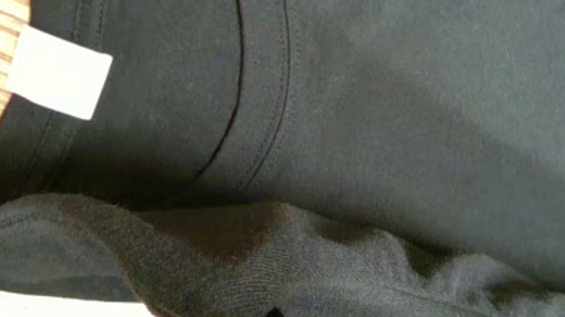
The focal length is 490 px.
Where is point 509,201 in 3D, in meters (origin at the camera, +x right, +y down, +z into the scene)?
(0.117, 0.022, 0.258)

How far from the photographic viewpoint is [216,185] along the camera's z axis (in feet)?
0.692

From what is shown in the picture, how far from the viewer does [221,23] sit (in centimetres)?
19.8

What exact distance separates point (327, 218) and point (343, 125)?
0.044 m

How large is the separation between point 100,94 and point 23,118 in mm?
31

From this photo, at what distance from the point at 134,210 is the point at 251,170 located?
2.08 inches

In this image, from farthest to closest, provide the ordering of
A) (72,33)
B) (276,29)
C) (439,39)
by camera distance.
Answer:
(439,39), (276,29), (72,33)

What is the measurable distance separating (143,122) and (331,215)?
0.316ft

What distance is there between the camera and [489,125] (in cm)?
24.6

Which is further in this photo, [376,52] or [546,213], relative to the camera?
[546,213]

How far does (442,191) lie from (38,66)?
0.192 meters

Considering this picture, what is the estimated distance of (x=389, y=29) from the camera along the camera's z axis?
8.64 inches

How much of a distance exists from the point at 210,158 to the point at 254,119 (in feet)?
0.082

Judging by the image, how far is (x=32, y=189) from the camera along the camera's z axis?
0.614 ft

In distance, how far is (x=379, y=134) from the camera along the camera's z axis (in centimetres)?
22.9

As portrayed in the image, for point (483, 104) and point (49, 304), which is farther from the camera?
point (483, 104)

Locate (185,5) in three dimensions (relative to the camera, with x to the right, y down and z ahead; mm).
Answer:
(-39, -62, 192)

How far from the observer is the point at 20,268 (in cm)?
18.2

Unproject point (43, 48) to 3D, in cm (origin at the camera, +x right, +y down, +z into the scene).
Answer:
(-9.2, -4.2, 17.9)

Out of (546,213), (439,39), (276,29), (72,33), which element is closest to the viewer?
(72,33)

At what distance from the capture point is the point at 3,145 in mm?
181

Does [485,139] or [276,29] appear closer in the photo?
[276,29]

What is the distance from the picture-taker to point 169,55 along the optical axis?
0.637ft
